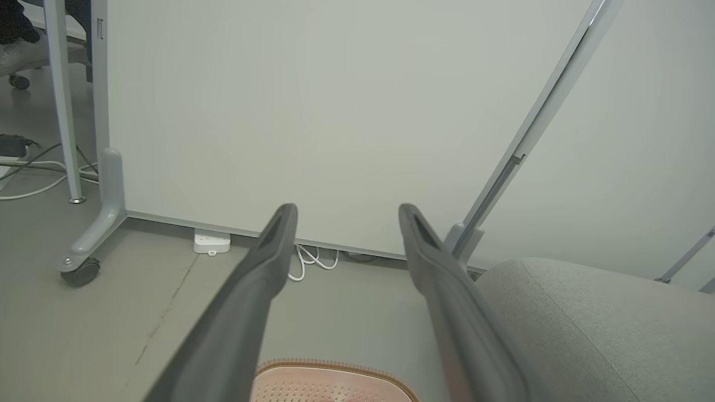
> distance camera the spot at pixel [437, 33]
I need it in centimeters. A rough figure will do.
About 59 centimetres.
> Work out how far the spot at pixel [59, 73] is from the spot at pixel [637, 249]. I need it in centimeters. A rough figure will do.
About 202 centimetres.
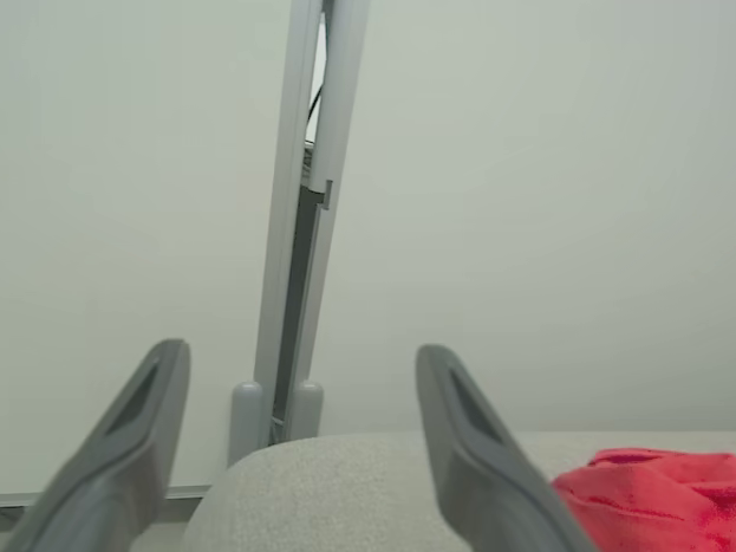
> distance camera the spot at pixel [285, 391]
I need it in centimeters. A rough figure will do.
About 74 centimetres.
> Work out how far the spot at pixel [679, 261] is from the spot at pixel [264, 325]. I need it in centimeters. A rough figure will do.
About 59 centimetres.
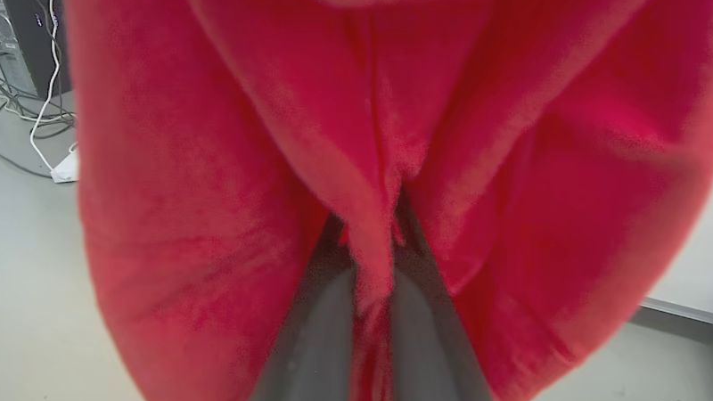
> distance camera the spot at pixel [676, 346]
I need it in centimeters. A rough figure will do.
About 68 centimetres.
> Work out how far the spot at pixel [27, 7] is from the spot at pixel [28, 90]. I need it in centimeters. A rough figure will do.
About 31 centimetres.
